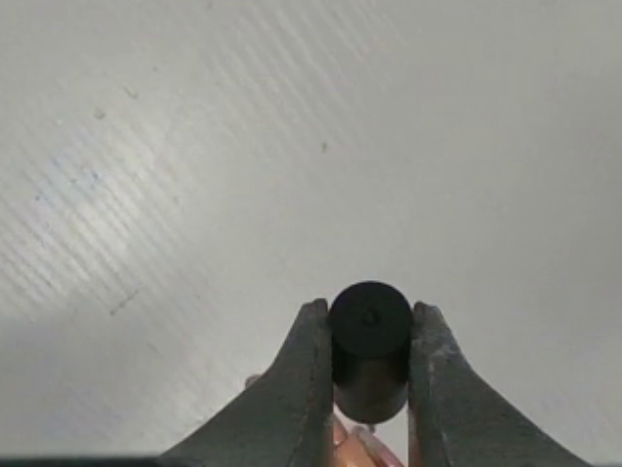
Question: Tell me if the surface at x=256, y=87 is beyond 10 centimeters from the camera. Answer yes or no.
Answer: yes

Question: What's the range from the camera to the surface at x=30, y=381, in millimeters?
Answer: Estimated at 216 millimeters.

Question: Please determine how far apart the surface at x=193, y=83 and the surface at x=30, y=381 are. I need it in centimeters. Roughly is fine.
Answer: Roughly 10 centimeters.

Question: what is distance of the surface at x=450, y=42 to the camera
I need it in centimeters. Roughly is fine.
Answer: The camera is 30 centimeters from the surface at x=450, y=42.

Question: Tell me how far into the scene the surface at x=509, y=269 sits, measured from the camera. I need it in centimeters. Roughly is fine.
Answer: Around 30 centimeters.

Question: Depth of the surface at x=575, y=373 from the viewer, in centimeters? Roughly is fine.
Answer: I'd say 32 centimeters.

